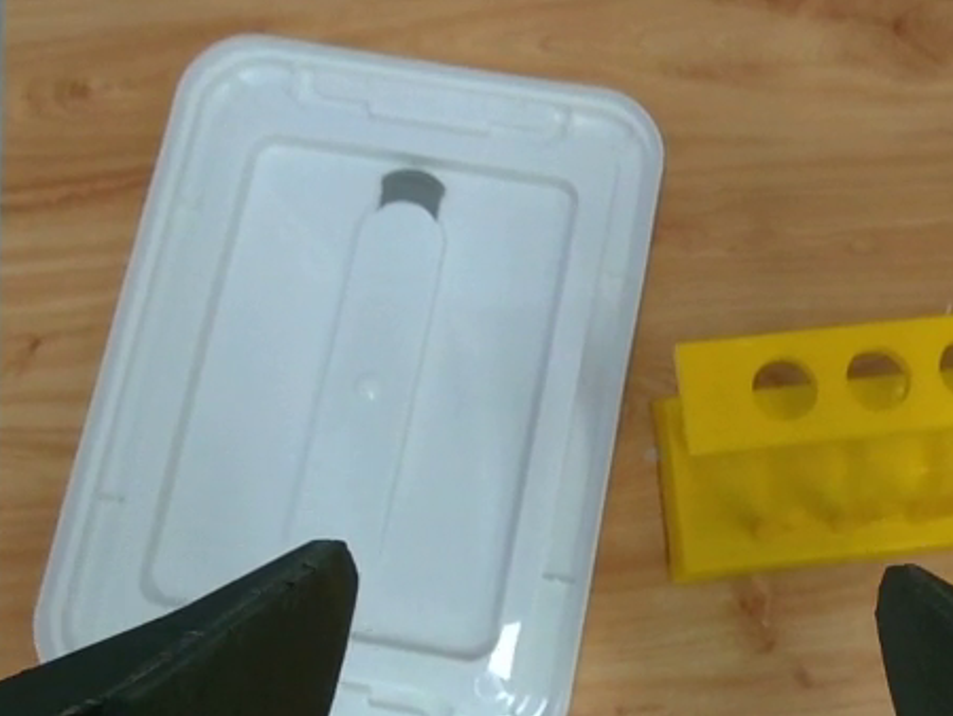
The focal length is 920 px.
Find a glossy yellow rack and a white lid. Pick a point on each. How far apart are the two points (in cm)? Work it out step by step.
Glossy yellow rack: at (858, 477), depth ≈ 37.8 cm
White lid: at (358, 392), depth ≈ 39.5 cm
Difference across the image ≈ 21.4 cm
Depth difference = 39.5 − 37.8 = 1.7 cm
Total distance = √(difference across the image² + depth difference²) = √(21.4² + 1.7²) = 21.5 cm
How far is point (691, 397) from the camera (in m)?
0.306
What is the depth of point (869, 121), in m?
0.419
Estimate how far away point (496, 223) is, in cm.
40.7
